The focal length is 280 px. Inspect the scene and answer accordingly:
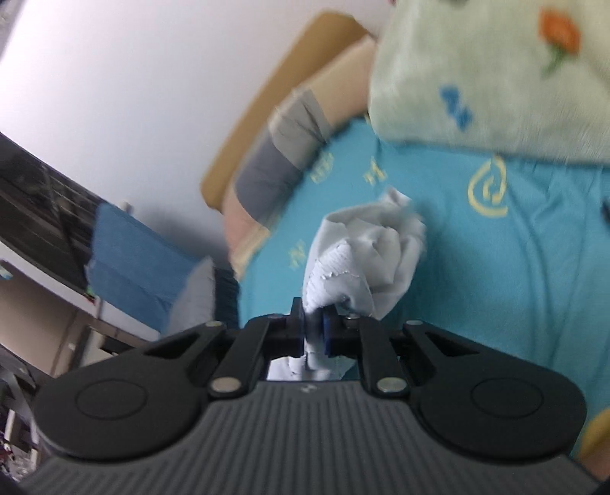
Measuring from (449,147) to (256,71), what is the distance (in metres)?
0.807

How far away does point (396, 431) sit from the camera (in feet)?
0.144

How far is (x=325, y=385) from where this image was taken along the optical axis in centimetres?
5.9

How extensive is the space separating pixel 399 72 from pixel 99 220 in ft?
3.856

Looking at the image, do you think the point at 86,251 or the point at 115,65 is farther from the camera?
the point at 86,251

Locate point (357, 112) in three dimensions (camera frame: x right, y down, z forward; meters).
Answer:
(0.094, -0.262, 0.537)

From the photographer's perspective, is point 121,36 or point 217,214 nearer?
point 121,36

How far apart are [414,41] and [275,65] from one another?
0.761 metres

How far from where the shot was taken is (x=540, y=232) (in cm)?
18.0

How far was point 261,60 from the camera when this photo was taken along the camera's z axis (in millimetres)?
833

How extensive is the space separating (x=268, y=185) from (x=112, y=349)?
0.645 metres

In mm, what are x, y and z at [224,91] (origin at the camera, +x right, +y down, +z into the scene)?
(-310, -530, 887)

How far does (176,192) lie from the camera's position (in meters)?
1.112

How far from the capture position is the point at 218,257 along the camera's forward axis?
1.344 m

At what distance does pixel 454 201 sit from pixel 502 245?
0.084 meters

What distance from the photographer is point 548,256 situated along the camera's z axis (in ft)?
0.544

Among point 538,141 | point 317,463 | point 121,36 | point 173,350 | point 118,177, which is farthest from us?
point 118,177

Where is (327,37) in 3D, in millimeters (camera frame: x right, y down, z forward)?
(51, -628, 722)

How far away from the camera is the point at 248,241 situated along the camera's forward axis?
681 millimetres

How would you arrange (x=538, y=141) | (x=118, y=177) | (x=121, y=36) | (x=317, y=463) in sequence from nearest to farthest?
(x=317, y=463) → (x=538, y=141) → (x=121, y=36) → (x=118, y=177)

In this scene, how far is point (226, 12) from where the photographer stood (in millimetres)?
704

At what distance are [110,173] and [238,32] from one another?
80.7 cm

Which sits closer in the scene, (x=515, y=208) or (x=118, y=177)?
(x=515, y=208)
